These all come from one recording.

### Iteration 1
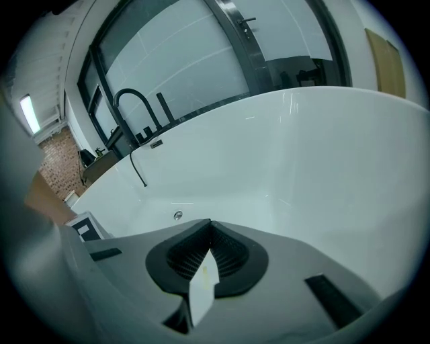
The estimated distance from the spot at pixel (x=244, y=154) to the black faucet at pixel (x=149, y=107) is 56.0 centimeters.
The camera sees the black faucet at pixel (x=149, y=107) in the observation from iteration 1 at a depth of 44.2 centimeters.
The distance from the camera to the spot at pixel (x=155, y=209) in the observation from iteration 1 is 76.4 centimeters.

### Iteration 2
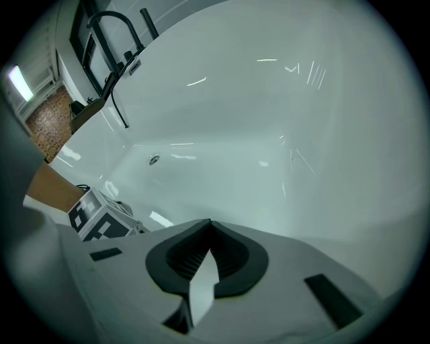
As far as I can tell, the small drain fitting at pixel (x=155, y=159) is 47.7 centimeters from the camera.
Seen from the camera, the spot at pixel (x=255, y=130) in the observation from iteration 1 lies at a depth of 37.1 centimeters.
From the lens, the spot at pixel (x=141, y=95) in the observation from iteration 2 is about 35.4 centimeters away.

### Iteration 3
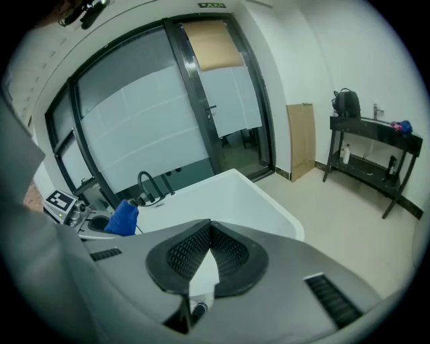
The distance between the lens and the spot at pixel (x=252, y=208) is 58.9 centimeters.
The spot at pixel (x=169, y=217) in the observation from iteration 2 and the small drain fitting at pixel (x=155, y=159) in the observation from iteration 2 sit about 32.7 centimeters from each other.
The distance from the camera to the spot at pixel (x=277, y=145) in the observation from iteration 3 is 124.7 centimeters.
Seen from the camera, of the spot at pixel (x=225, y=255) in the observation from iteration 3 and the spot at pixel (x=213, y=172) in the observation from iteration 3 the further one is the spot at pixel (x=213, y=172) in the observation from iteration 3.
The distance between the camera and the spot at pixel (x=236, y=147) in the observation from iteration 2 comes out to 34.2 centimeters.
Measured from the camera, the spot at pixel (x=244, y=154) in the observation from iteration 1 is 43.5 centimeters away.
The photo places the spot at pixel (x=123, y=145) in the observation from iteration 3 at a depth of 94.3 centimeters.
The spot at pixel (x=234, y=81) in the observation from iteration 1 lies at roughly 62.2 centimeters from the camera.
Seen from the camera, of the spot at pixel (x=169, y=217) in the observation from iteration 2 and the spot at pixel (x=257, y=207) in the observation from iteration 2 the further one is the spot at pixel (x=169, y=217) in the observation from iteration 2.
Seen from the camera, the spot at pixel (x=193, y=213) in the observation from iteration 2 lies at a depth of 26.8 centimeters.
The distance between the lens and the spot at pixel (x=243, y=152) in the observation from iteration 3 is 130.6 centimeters.
